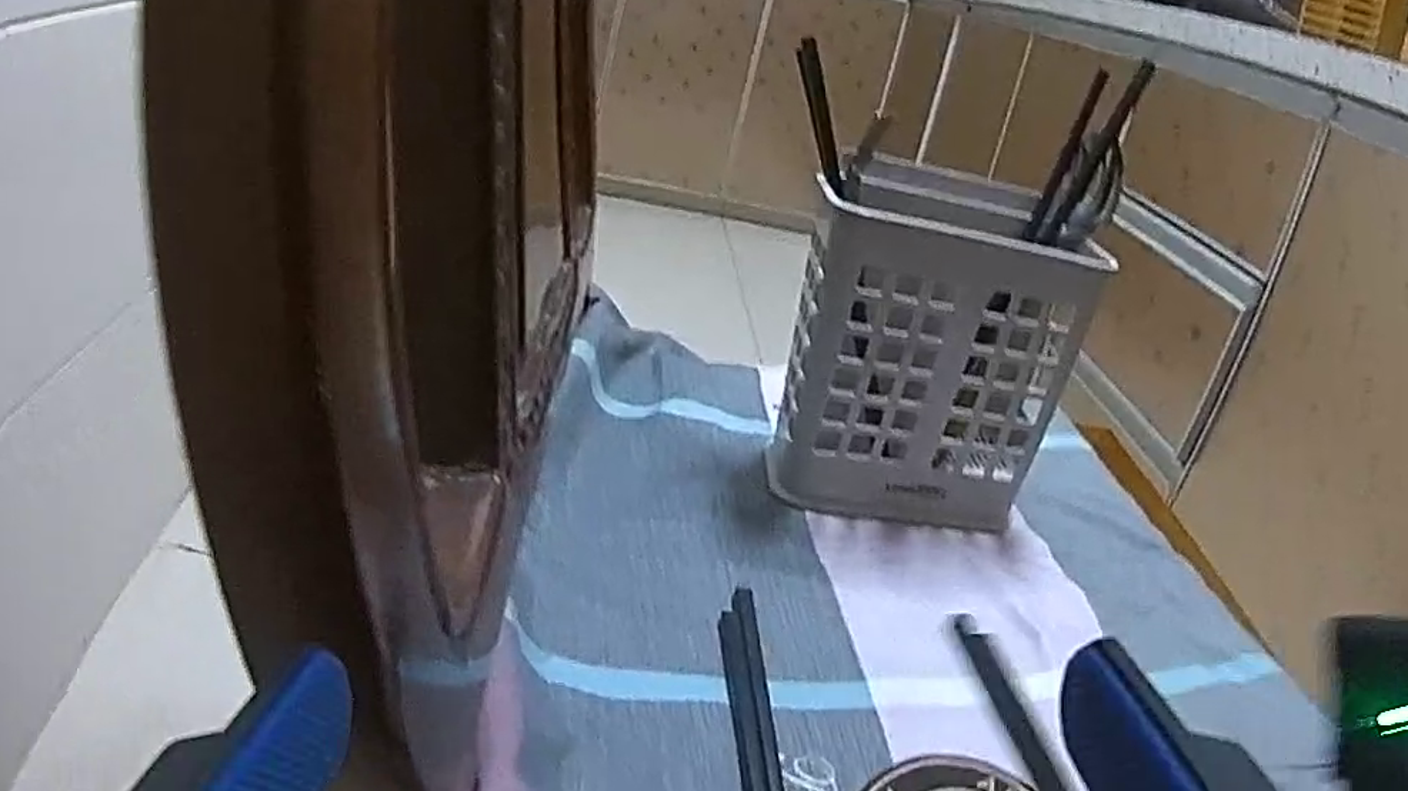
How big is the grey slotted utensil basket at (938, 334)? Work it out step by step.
True size ~ 18.6 cm
Opposite edges: (911, 522), (976, 177)
Apparent size = sqrt((976 - 911)**2 + (522 - 177)**2) = 351 px
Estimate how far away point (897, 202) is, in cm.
43.7
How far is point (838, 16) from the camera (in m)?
2.181
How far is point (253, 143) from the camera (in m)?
0.099
